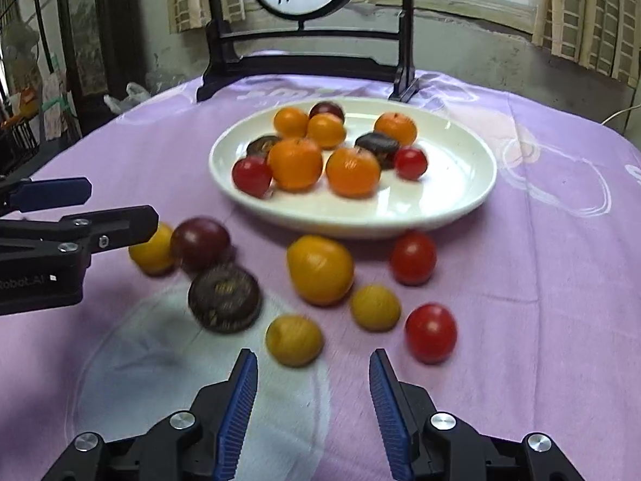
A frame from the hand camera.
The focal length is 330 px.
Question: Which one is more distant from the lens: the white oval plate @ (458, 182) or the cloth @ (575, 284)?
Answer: The white oval plate

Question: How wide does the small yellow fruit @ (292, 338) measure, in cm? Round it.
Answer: About 3 centimetres

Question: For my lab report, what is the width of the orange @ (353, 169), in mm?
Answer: About 43 millimetres

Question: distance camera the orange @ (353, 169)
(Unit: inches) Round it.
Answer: About 10 inches

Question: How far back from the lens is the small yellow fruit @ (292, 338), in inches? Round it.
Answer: About 6 inches

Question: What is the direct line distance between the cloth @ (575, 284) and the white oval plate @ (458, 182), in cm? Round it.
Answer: About 14 centimetres

